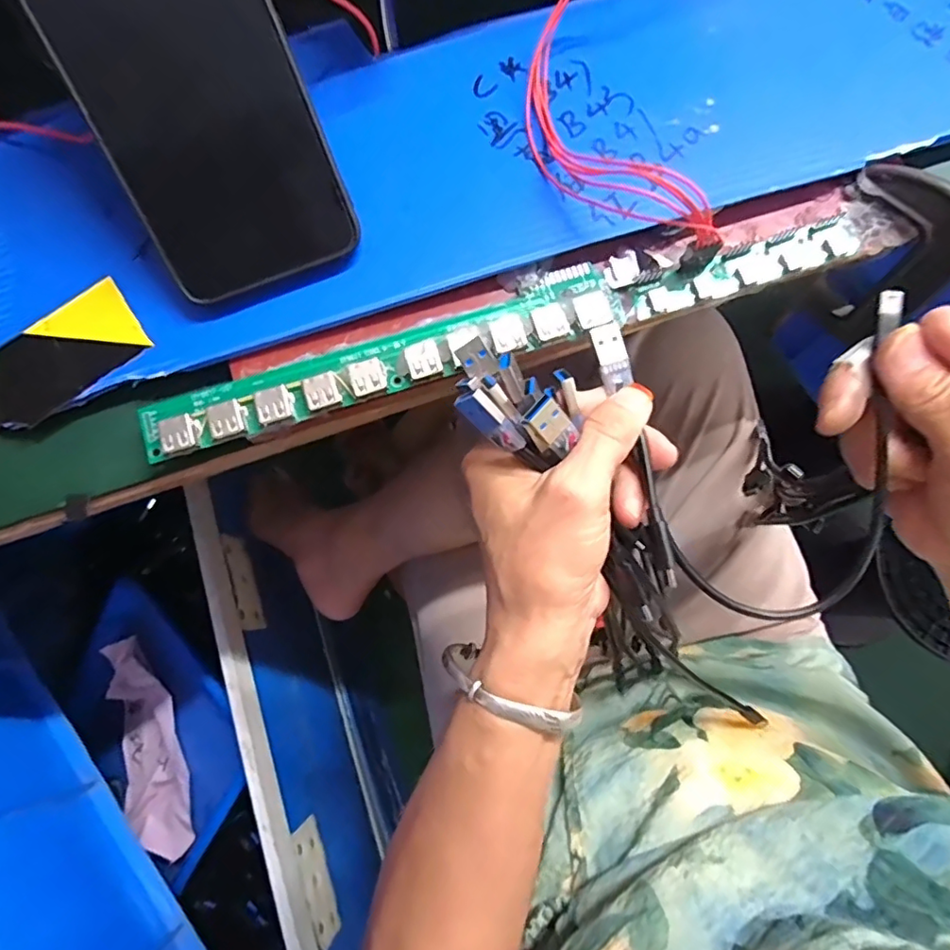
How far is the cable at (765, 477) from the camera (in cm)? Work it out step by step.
Endpoints: (901, 291), (616, 591)
Real size ≈ 15.9 cm
Size in pixels = √((901 - 616)² + (591 - 291)²) = 414 px
Focal length ≈ 570 px
Depth = focal length × real size / size in pixels = 570 × 15.9 / 414 = 21.9 cm
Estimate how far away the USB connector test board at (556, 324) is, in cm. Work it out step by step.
Endpoints: (139, 431), (889, 213)
Real size ≈ 32.9 cm
Size in pixels = √((889 - 139)² + (431 - 213)²) = 781 px
Depth = focal length × real size / size in pixels = 570 × 32.9 / 781 = 24.0 cm
